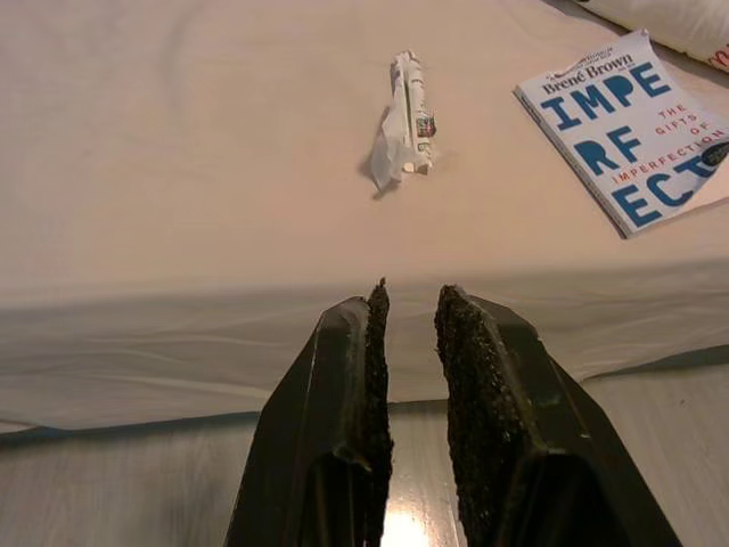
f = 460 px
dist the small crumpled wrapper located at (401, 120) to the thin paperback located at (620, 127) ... 8.6 inches
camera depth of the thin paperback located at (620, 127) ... 17.5 inches
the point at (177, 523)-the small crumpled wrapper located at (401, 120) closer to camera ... the small crumpled wrapper located at (401, 120)
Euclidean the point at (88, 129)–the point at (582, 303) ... 18.7 inches
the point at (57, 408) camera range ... 17.7 inches
